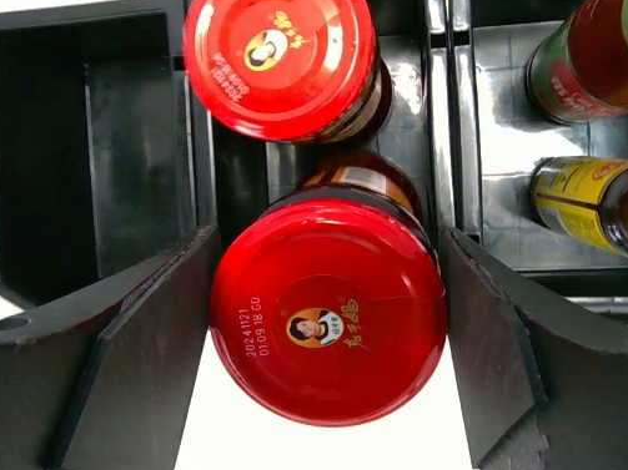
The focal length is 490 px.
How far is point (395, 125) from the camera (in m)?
0.293
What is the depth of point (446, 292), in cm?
13.7
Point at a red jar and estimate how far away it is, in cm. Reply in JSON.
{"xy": [285, 66], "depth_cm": 16.3}
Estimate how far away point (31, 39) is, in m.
0.260
